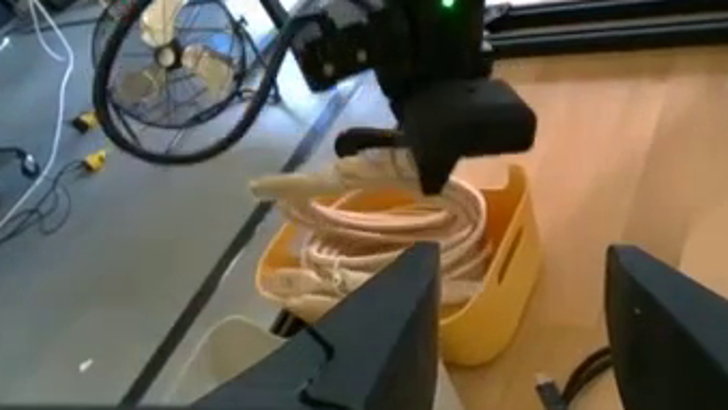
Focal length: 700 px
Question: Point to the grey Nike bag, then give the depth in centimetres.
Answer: No grey Nike bag in view.

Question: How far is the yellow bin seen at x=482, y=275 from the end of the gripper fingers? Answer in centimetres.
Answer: 37.5 cm.

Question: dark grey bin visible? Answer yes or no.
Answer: No.

